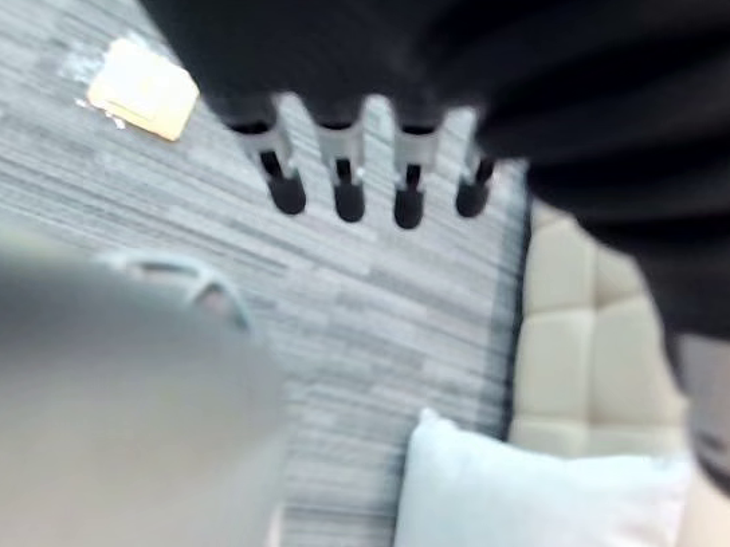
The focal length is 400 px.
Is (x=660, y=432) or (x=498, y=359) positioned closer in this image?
(x=660, y=432)

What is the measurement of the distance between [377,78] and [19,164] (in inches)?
23.23

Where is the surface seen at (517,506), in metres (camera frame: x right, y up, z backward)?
(0.188, -0.288, -0.483)

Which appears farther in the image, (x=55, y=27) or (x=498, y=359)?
(x=498, y=359)

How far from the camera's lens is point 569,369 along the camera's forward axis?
0.66 meters

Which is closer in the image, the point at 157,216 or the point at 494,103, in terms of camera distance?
the point at 494,103

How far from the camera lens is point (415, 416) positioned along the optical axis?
69.6cm

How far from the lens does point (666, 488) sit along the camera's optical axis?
422 millimetres

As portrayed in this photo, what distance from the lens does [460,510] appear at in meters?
0.53

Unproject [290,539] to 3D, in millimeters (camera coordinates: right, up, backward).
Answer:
(-103, -369, -562)

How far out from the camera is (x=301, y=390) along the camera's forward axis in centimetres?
61.0

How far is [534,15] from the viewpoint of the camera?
6.1 centimetres

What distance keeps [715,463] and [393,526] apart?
59.9cm

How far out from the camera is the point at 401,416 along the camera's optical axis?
2.240 ft

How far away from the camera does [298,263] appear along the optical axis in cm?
64.8

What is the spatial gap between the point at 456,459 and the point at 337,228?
410mm

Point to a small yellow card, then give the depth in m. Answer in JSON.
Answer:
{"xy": [144, 86], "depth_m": 0.585}

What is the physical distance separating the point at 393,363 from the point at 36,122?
0.58 meters
